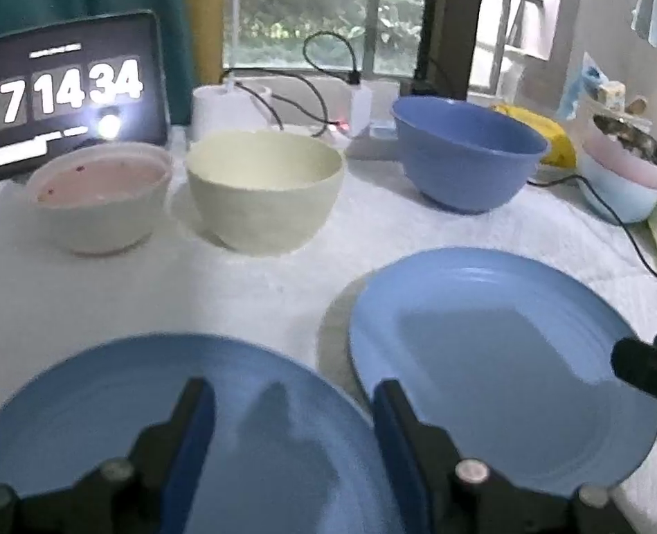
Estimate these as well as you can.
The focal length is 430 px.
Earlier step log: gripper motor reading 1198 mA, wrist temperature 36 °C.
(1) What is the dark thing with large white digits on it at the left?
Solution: It is a screen displaying a timer or clock.
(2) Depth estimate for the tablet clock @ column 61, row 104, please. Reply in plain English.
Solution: It's about 37 centimetres away.
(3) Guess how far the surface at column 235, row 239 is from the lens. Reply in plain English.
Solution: That's 29 centimetres.
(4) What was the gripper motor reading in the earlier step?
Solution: 1198 mA
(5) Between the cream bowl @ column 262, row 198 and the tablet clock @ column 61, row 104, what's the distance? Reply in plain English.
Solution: roughly 30 centimetres
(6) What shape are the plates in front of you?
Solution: Round
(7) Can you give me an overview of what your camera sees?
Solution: Two blue plates sit on a white-covered table in front of a row of bowls in different colours. Behind them are a screen showing numbers, some black cables and a window, and dark gripper parts reach in from the bottom and right edges.
